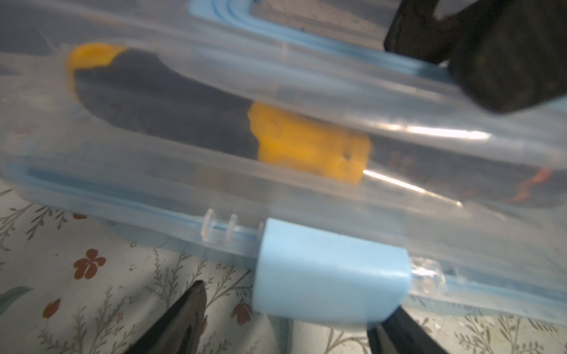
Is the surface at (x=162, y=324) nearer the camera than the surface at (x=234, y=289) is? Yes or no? yes
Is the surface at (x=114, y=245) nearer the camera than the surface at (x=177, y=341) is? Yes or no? no
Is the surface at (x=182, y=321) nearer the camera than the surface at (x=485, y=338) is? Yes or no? yes
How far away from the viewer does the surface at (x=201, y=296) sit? The surface at (x=201, y=296) sits about 8.9 centimeters away.
